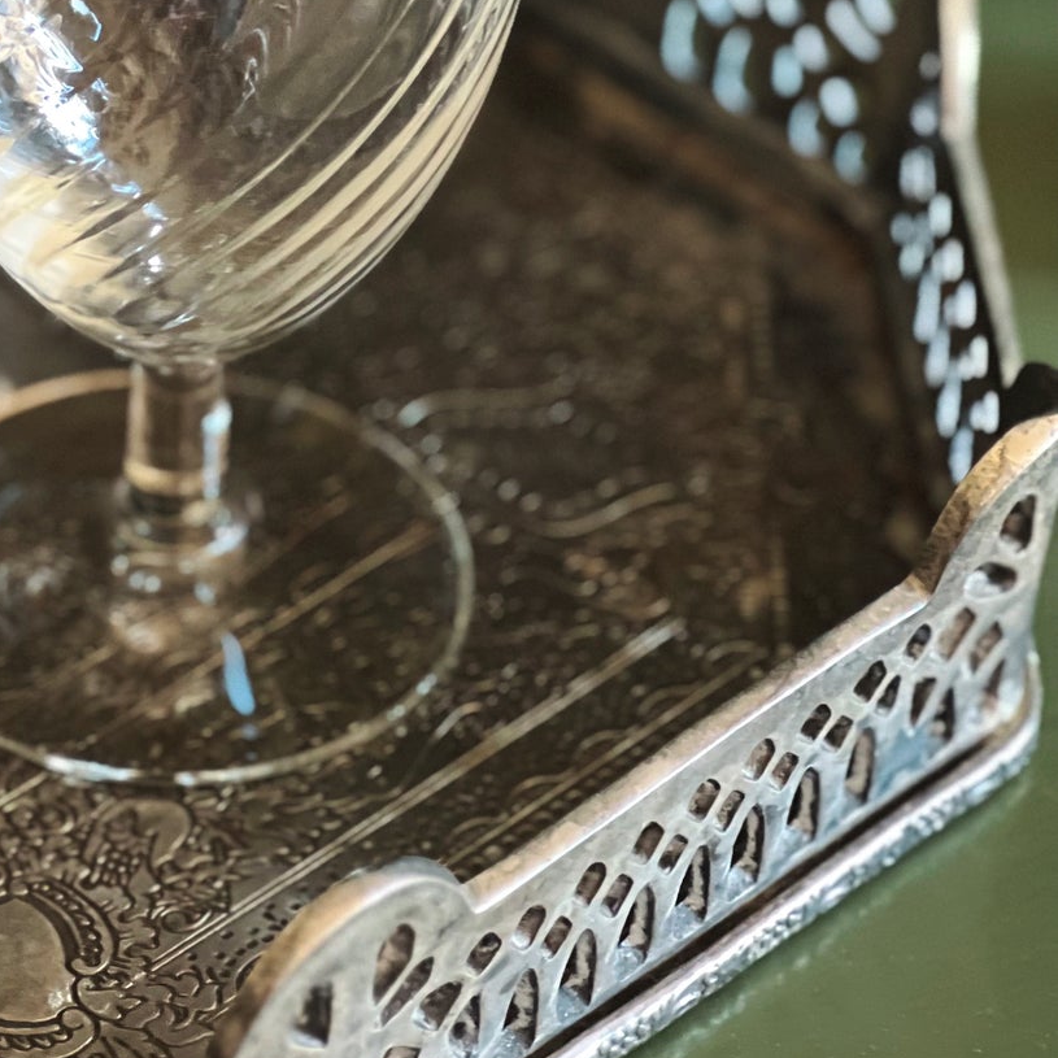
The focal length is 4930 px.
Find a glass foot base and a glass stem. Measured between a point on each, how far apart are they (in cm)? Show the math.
Glass foot base: pixel (166, 617), depth ≈ 57.8 cm
Glass stem: pixel (178, 449), depth ≈ 57.8 cm
Gap in the image plane ≈ 2.0 cm
Depth gap = 57.8 − 57.8 = 0.0 cm
Distance = √(gap in the image plane² + depth gap²) = √(2.0² + 0.0²) = 2.0 cm
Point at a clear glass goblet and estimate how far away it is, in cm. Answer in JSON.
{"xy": [188, 39], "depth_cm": 51.4}
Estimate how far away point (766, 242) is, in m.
0.628
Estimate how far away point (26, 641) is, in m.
0.576
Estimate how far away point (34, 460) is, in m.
0.602
